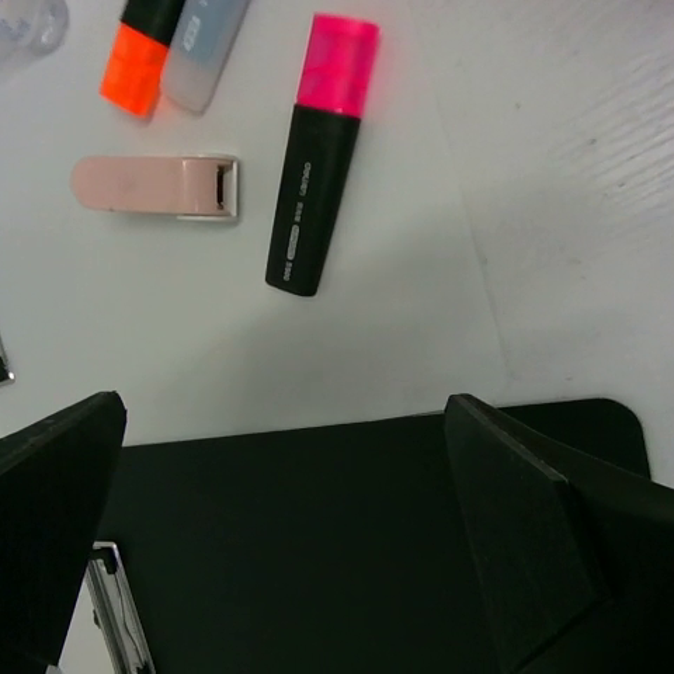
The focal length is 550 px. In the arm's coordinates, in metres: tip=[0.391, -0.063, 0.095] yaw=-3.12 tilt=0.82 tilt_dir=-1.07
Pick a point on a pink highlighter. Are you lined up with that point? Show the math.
Pink highlighter: pixel (343, 48)
Where the gripper would land if it went straight down: (384, 349)
Offset right in the picture ≈ -0.012 m
Offset up in the picture ≈ 0.112 m
Picture right, in the arm's axes = (cos(yaw), sin(yaw)) = (cos(-3.12), sin(-3.12)) = (-1.000, -0.022)
Picture up, in the arm's axes = (-sin(yaw), cos(yaw)) = (0.022, -1.000)
Move = offset right * picture right + offset up * picture up = -0.012 * (-1.000, -0.022) + 0.112 * (0.022, -1.000) = (0.014, -0.112) m
Goal = tip + move = (0.391, -0.063) + (0.014, -0.112) = (0.405, -0.175) m
Length of the move = sqrt(0.014^2 + (-0.112)^2) = 0.113 m
Lined up (within 0.02 m)? 0.113 >= 0.02, so no
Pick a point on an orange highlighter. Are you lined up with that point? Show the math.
Orange highlighter: pixel (149, 21)
Where the gripper would land if it went straight down: (384, 349)
Offset right in the picture ≈ -0.096 m
Offset up in the picture ≈ 0.134 m
Picture right, in the arm's axes = (cos(yaw), sin(yaw)) = (cos(-3.12), sin(-3.12)) = (-1.000, -0.022)
Picture up, in the arm's axes = (-sin(yaw), cos(yaw)) = (0.022, -1.000)
Move = offset right * picture right + offset up * picture up = -0.096 * (-1.000, -0.022) + 0.134 * (0.022, -1.000) = (0.099, -0.132) m
Goal = tip + move = (0.391, -0.063) + (0.099, -0.132) = (0.490, -0.195) m
Length of the move = sqrt(0.099^2 + (-0.132)^2) = 0.165 m
Lined up (within 0.02 m)? 0.165 >= 0.02, so no
